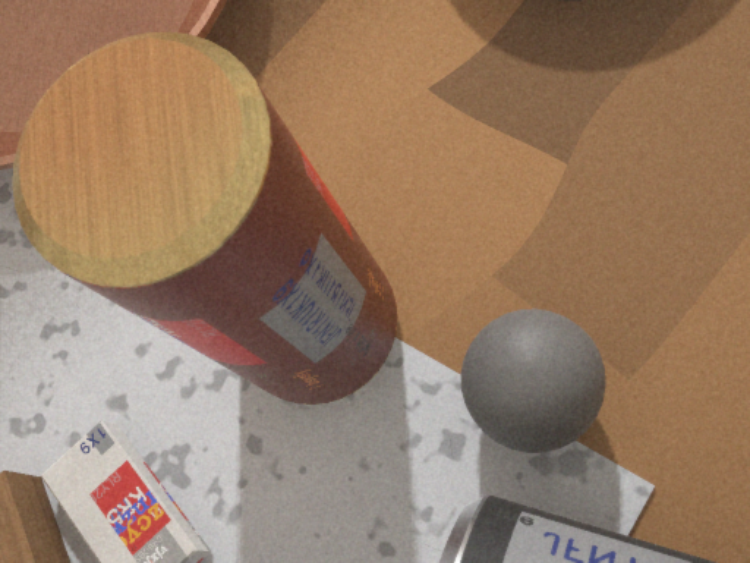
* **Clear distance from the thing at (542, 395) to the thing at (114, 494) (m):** 0.09
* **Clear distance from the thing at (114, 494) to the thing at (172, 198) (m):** 0.04
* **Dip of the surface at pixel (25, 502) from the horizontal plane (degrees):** 90
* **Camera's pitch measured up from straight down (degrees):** 21
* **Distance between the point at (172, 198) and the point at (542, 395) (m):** 0.12
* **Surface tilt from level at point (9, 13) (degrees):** 0
